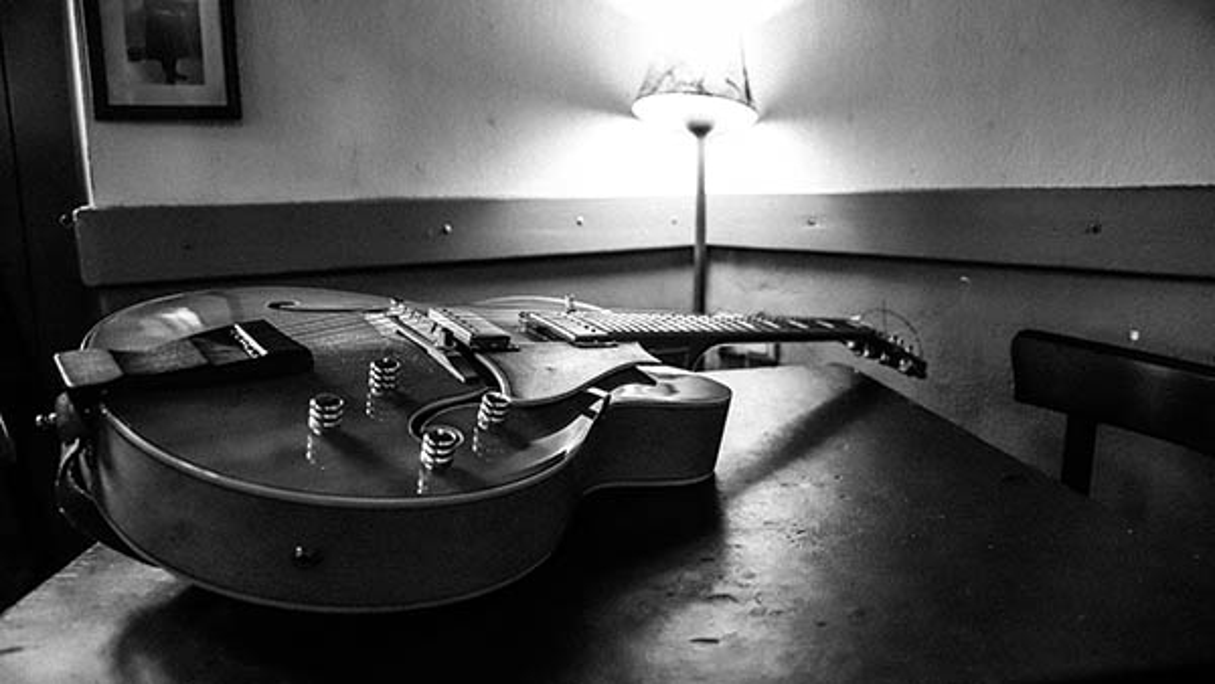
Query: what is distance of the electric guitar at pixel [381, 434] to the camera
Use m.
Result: ~0.98 metres
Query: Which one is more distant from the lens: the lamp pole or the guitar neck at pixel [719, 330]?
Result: the lamp pole
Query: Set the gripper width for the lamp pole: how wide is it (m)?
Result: ~0.02 metres
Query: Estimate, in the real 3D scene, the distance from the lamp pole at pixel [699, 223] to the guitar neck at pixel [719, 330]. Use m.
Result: ~0.77 metres
